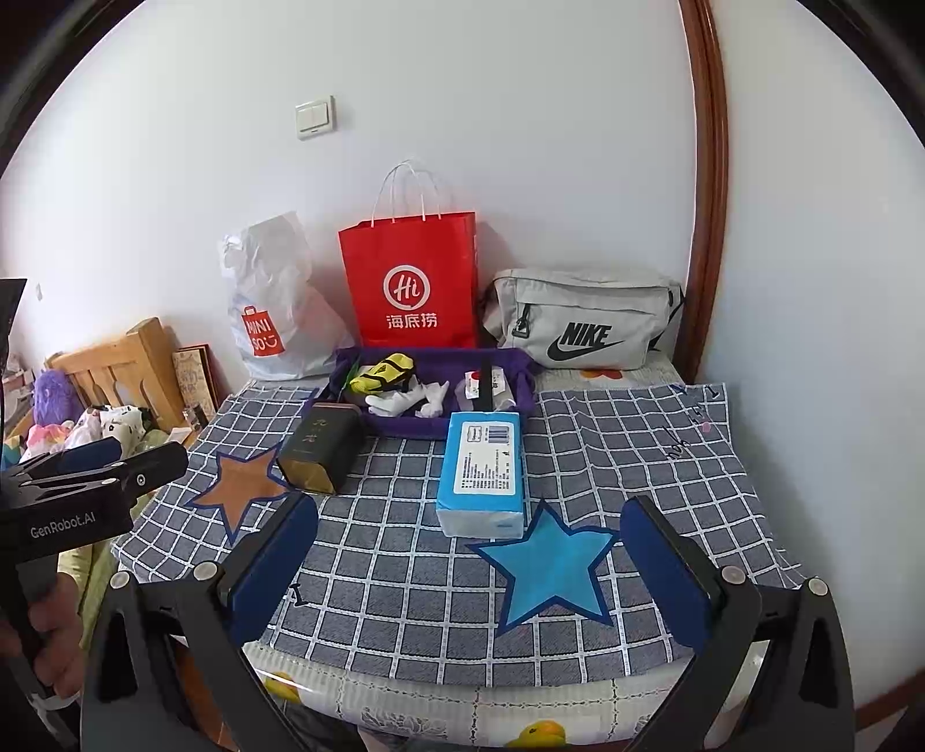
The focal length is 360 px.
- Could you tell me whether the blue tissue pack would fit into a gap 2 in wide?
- no
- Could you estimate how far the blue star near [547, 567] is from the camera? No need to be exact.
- The blue star near [547, 567] sits about 13 in away.
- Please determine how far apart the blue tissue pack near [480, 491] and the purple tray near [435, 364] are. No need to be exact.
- I get 14 in.
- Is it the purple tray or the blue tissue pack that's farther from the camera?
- The purple tray is further away.
